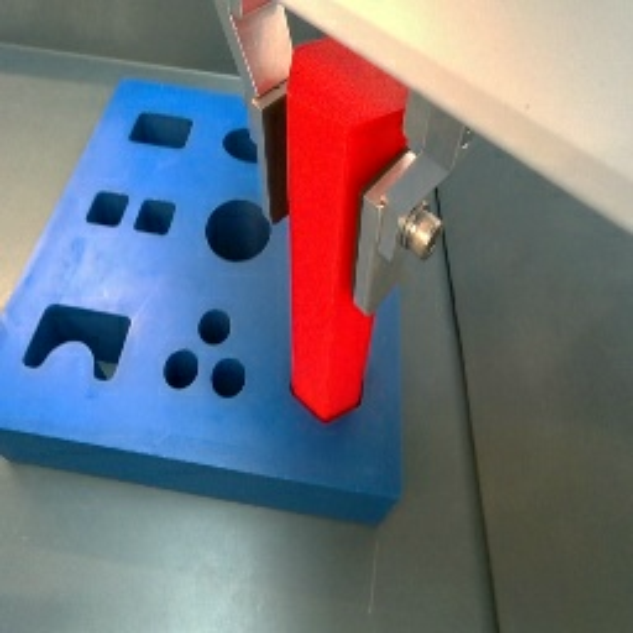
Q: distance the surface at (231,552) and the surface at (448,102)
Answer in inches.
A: about 8.2 in
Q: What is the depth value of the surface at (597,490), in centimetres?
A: about 19.2 cm
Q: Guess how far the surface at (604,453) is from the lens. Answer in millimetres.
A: about 195 mm
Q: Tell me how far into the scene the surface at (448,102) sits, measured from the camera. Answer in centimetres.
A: about 7.3 cm
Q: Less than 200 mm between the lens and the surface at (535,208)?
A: no
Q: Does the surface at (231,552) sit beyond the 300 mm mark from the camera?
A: no
